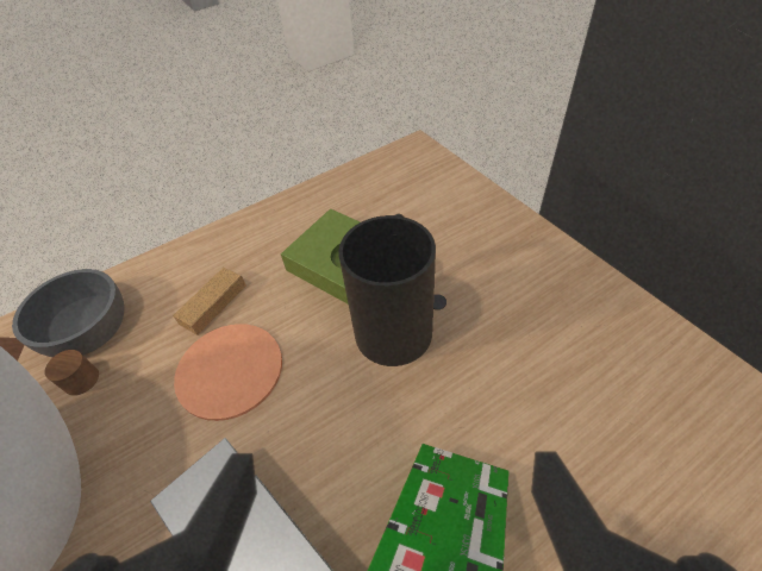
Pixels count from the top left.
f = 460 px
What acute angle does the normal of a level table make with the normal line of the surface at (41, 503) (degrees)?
79°

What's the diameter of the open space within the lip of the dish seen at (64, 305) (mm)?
83 mm

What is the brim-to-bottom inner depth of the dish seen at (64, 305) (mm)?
30 mm

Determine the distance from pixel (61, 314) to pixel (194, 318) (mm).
152 mm

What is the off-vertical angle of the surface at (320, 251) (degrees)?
90°

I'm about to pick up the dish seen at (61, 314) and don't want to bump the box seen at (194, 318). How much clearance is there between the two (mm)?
53 mm

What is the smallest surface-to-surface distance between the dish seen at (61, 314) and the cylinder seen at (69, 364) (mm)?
5 mm

